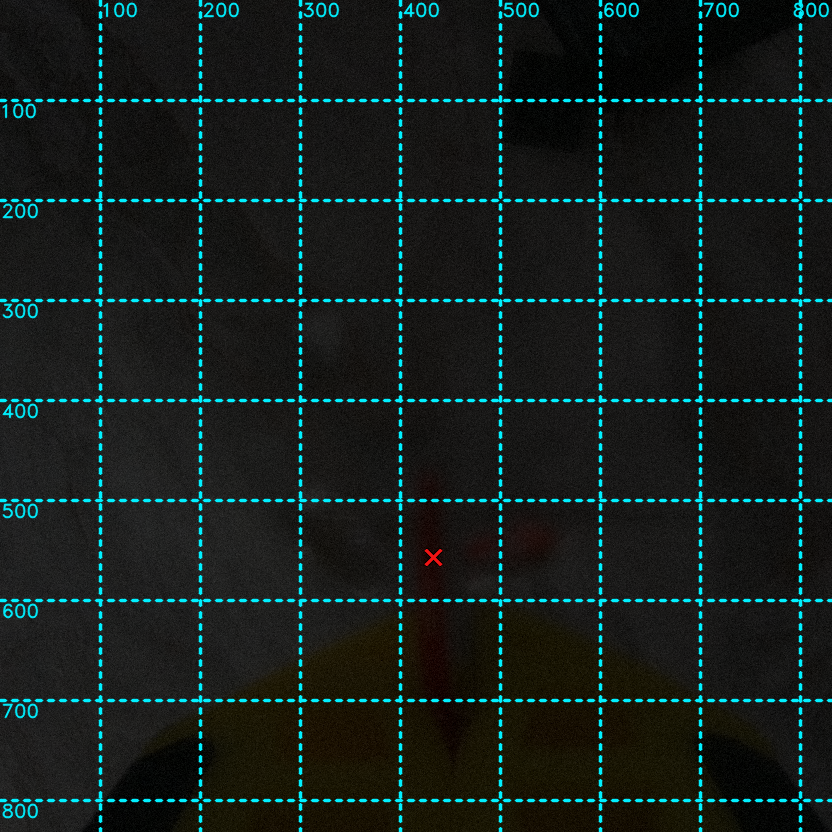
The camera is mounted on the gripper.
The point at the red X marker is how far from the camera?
6.9 centimetres
